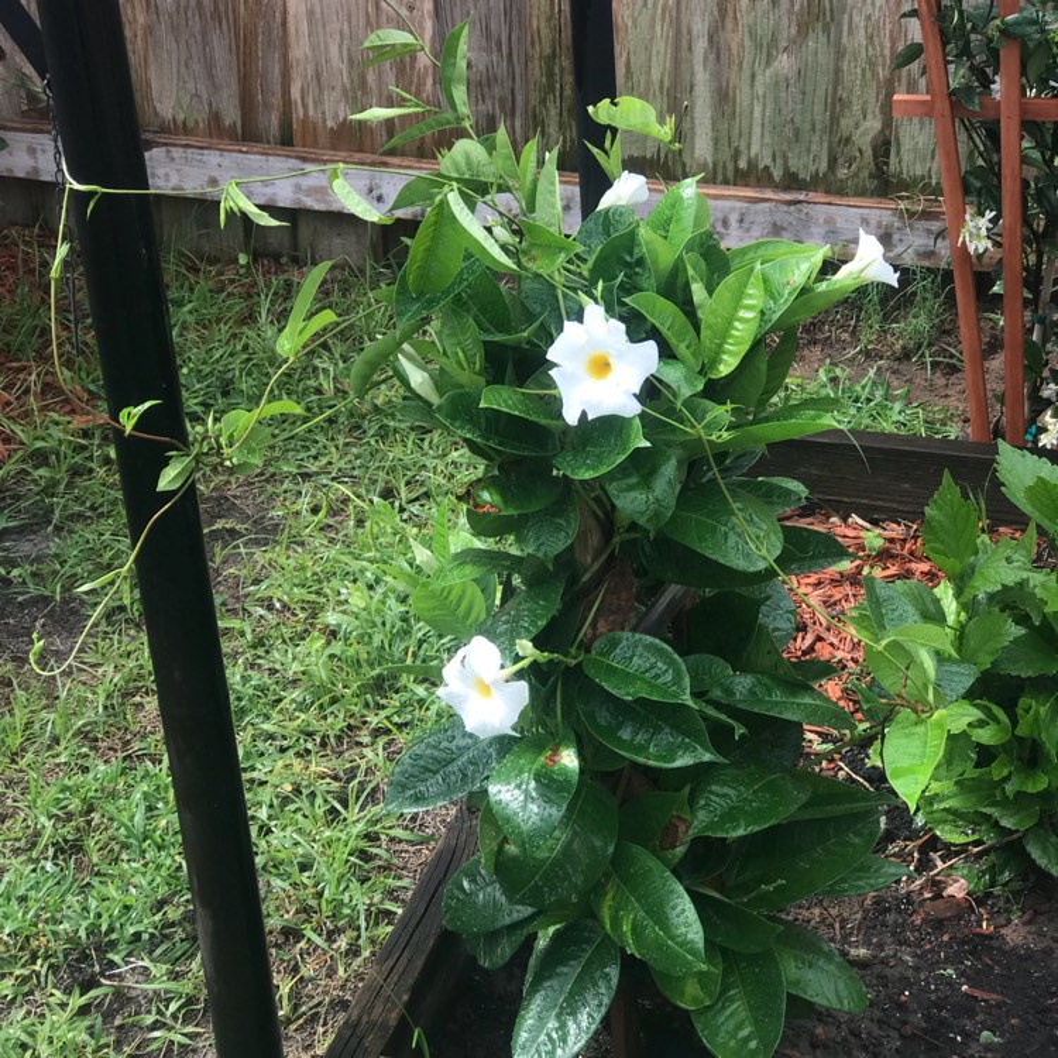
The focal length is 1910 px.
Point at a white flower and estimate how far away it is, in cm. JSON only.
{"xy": [600, 367], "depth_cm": 141.1}
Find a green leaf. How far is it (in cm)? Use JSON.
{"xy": [797, 859], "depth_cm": 168.2}
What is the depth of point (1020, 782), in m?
1.906
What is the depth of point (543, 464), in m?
1.526
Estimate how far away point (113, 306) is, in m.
1.337
